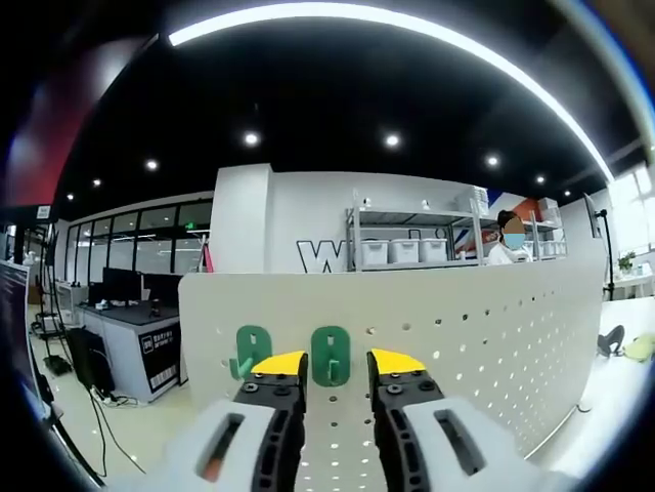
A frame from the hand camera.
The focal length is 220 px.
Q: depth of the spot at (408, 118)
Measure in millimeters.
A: Around 2132 millimeters.
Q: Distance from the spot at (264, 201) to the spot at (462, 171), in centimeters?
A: About 307.1 centimeters apart.
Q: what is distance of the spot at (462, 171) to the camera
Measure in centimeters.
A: 294.6 centimeters from the camera.
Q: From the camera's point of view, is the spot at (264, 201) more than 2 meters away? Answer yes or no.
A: Yes.
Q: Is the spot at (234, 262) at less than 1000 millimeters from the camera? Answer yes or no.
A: No.
